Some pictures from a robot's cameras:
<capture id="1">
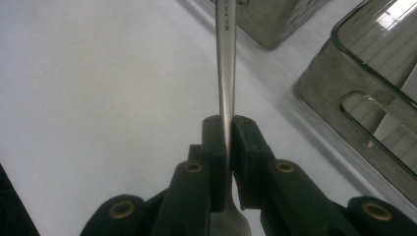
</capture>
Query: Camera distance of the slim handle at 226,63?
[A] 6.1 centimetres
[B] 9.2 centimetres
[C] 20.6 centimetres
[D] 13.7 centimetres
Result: [B]
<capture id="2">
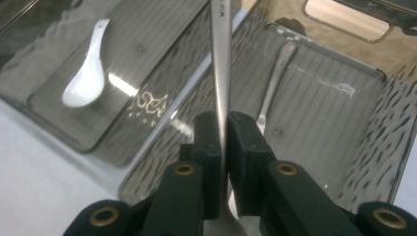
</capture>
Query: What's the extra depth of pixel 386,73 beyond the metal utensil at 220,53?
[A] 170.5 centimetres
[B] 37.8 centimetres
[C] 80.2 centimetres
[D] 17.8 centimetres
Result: [D]
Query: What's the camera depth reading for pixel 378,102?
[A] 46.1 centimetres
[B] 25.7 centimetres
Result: [B]
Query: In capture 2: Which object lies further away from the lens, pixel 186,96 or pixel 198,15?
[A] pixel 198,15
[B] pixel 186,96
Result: [A]
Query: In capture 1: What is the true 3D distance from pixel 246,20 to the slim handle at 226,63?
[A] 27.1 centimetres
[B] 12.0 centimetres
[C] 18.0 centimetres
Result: [B]
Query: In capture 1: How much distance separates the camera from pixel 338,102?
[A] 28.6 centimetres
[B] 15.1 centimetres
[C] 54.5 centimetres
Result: [B]
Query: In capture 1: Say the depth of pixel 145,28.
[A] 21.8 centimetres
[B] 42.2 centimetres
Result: [A]
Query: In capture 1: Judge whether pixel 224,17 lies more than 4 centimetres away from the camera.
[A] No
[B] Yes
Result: [B]
